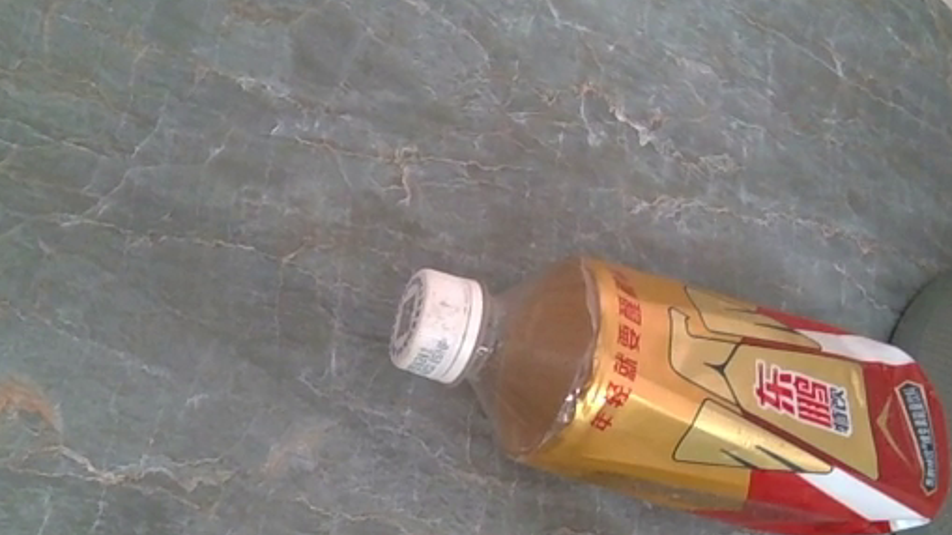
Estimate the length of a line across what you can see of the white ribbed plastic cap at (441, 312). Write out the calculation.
Real span: about 2.9 cm
Opposite edges: (425, 377), (451, 275)
Span in the image = sqrt((451 - 425)^2 + (377 - 275)^2) = 105 px
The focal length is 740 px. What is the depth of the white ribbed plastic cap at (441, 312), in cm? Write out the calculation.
Distance from the camera = focal length * real span / span in the image = 740 * 2.9 / 105 = 20.4 cm
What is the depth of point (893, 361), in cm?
24.8
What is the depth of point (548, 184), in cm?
27.8
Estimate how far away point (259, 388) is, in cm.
22.2
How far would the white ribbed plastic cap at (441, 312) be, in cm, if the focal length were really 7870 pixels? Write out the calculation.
Distance from the camera = focal length * real span / span in the image = 7870 * 2.9 / 105 = 217.4 cm
